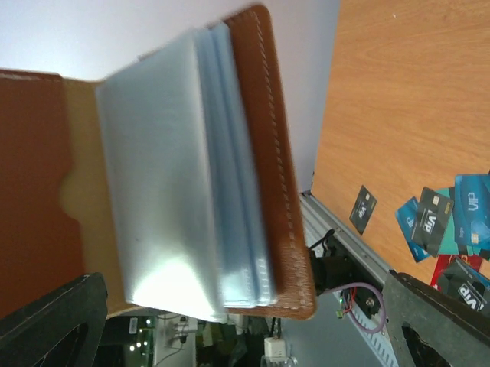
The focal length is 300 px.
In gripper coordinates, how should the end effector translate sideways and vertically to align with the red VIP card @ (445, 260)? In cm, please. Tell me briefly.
It's 26.3 cm to the right and 19.2 cm down.
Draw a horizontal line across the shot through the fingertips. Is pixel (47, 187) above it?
Yes.
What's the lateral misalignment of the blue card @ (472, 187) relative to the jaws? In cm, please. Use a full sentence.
Laterally, the blue card @ (472, 187) lies away from the gripper tips by 27.0 cm to the right.
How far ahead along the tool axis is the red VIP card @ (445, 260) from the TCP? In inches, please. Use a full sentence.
In the pointing direction, the distance still to close between the jaws and the red VIP card @ (445, 260) is 9.4 in.
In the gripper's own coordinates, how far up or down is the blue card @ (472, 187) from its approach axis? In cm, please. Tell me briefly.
Go 8.9 cm down.
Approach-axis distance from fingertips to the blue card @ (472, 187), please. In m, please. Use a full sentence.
Ignoring sideways offset, the blue card @ (472, 187) is ahead of the fingertips along the approach axis by 0.248 m.
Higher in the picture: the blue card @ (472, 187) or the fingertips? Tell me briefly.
In the picture, the blue card @ (472, 187) appears higher than the fingertips.
